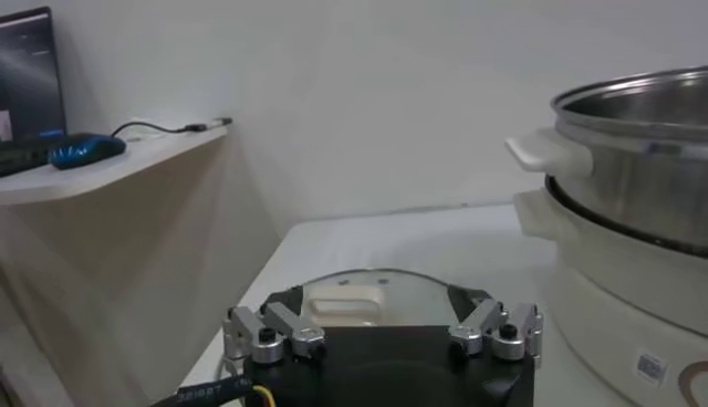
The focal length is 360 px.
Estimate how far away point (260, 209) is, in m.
0.753
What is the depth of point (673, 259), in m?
0.214
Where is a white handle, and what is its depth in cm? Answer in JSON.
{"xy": [544, 152], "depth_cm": 27.1}
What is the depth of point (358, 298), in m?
0.379
